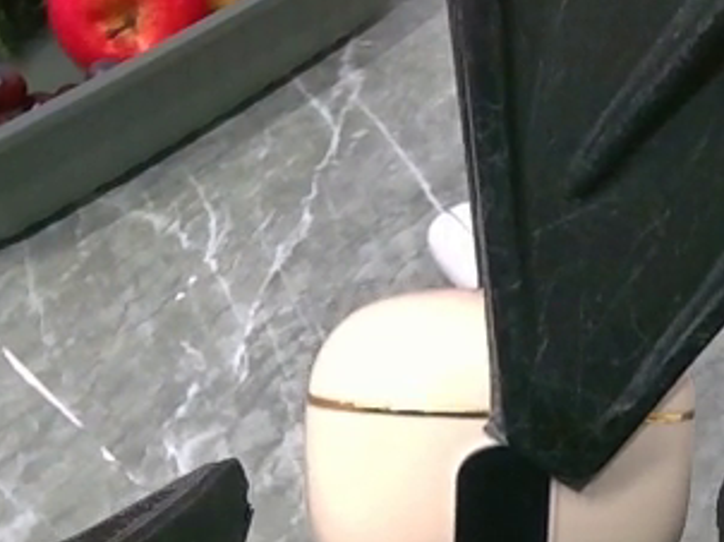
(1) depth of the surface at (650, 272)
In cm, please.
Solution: 10
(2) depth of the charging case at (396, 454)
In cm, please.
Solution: 12
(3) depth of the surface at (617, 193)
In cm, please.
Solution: 10
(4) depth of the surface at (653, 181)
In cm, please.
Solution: 10
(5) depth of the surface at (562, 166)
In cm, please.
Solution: 10
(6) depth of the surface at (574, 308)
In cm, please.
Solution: 11
